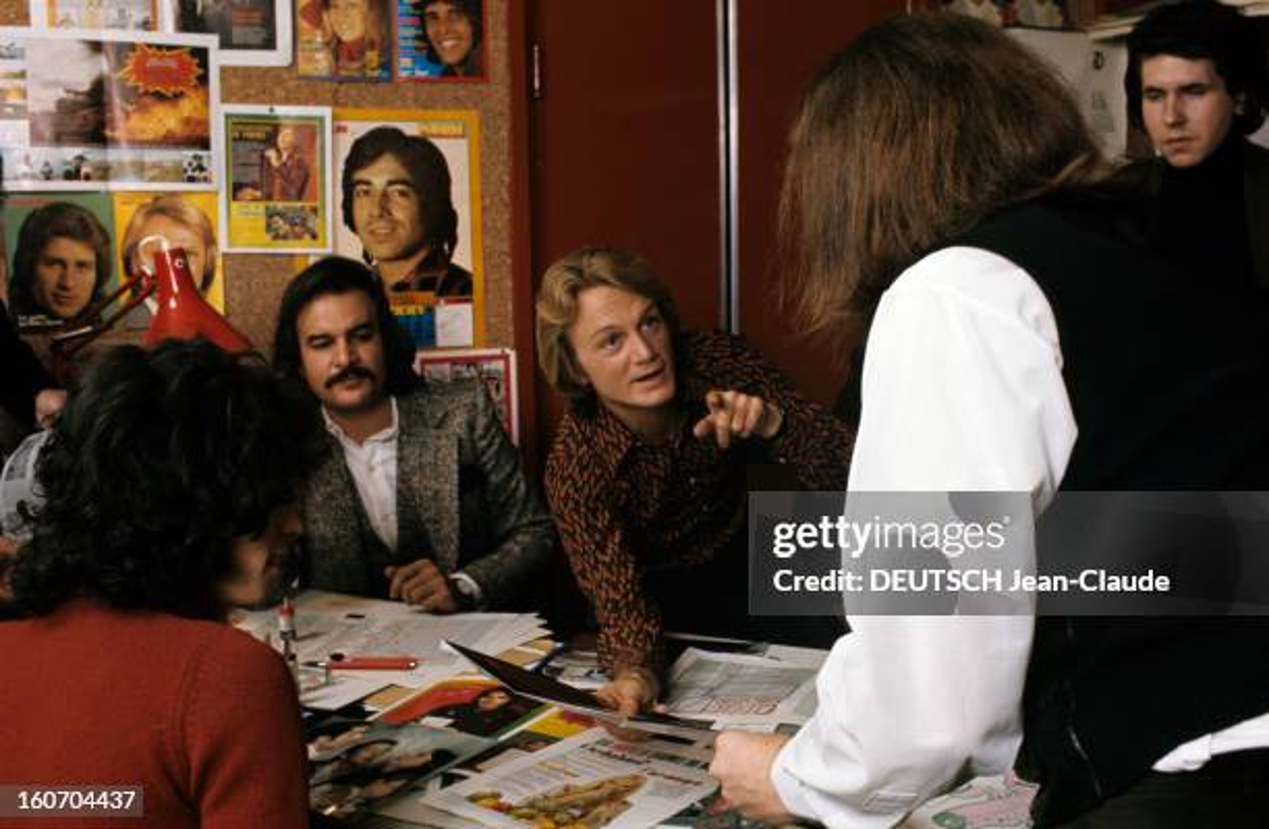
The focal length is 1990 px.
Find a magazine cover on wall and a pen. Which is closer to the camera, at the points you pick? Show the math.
Magazine cover on wall: at (415, 216), depth ≈ 347.2 cm
Pen: at (368, 664), depth ≈ 254.3 cm
Compare the depths: 254.3 < 347.2
Answer: pen
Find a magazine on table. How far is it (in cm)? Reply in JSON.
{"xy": [579, 697], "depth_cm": 226.5}
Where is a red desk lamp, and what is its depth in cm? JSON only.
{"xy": [168, 313], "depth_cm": 269.7}
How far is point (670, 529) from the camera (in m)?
3.032
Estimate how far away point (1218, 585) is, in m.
1.869
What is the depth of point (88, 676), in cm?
189.9
